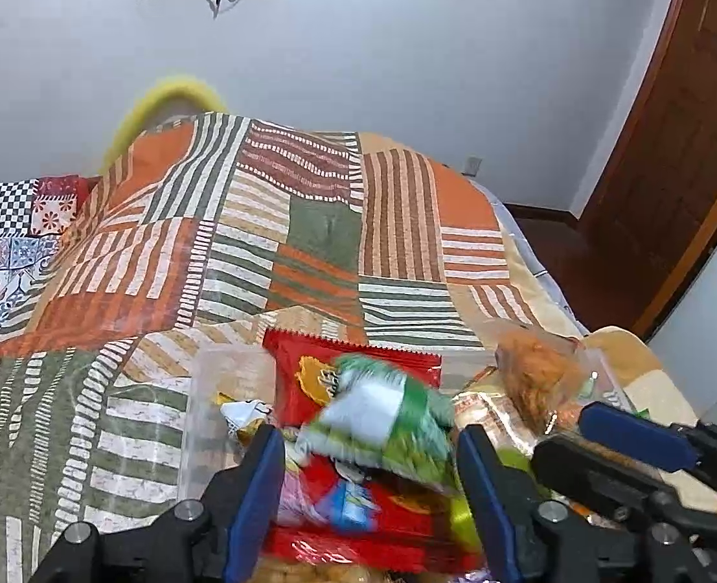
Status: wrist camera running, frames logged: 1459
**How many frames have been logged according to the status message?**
1459 frames

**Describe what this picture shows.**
A gripper with dark, blue-lined fingers is over a clear container of colorful packets on a bed with a patchwork-patterned cover, with a pale wall and a brown door behind.

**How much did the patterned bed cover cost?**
The photo can't show what the bed cover cost.

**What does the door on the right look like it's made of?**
Brown wood

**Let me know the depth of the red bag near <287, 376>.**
151 mm.

